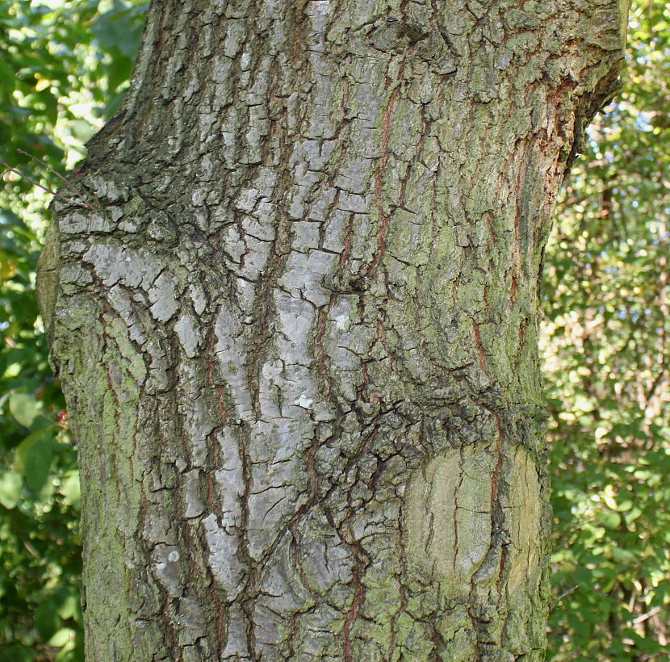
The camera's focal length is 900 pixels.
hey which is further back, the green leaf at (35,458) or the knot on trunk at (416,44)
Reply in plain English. Given the green leaf at (35,458) and the knot on trunk at (416,44), the farther one from the lens is the green leaf.
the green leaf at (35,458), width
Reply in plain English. The true width of the green leaf at (35,458) is 3.6 centimetres.
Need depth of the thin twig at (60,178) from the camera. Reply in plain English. The thin twig at (60,178) lies at roughly 61.7 centimetres from the camera.
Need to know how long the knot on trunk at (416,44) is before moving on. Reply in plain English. Taking its longest dimension, the knot on trunk at (416,44) measures about 6.3 centimetres.
